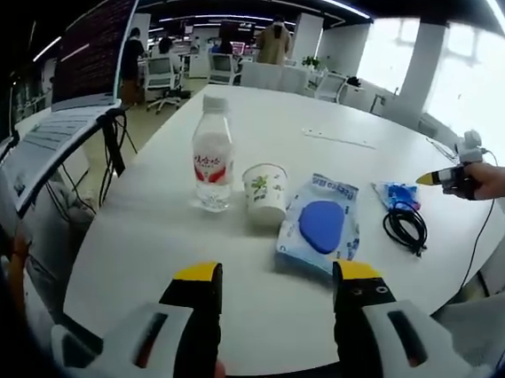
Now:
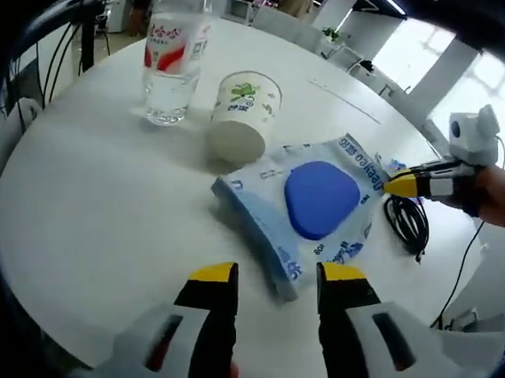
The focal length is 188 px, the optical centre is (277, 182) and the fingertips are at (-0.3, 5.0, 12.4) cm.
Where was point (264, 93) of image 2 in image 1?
[271, 178]
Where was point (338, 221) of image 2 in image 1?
[339, 234]
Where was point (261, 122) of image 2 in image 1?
[276, 199]
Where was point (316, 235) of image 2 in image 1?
[331, 250]
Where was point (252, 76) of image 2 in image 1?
[261, 169]
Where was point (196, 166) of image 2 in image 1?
[245, 233]
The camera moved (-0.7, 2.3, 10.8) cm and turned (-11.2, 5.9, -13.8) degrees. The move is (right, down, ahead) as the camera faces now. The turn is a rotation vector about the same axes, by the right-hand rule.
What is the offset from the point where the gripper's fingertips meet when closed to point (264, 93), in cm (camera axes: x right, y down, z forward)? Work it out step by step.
Same point in image 1: (271, 178)
Lens distortion: too large to triangulate
Estimated depth ~ 15.9 cm
Right of the camera ~ -1.3 cm
Down from the camera ~ -8.2 cm
Offset = (right, down, depth) - fingertips = (-1.3, -8.2, 15.9) - (-0.3, 5.0, 12.4) = (-1.0, -13.2, 3.5) cm
If I closed now, would that point be between the fingertips? no
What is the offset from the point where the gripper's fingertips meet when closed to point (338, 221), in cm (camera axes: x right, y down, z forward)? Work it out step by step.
Same point in image 1: (339, 234)
Lens distortion: too large to triangulate
Estimated depth ~ 17.3 cm
Right of the camera ~ 5.9 cm
Down from the camera ~ 3.8 cm
Offset = (right, down, depth) - fingertips = (5.9, 3.8, 17.3) - (-0.3, 5.0, 12.4) = (6.2, -1.2, 4.9) cm
If I closed now, would that point be between the fingertips? no
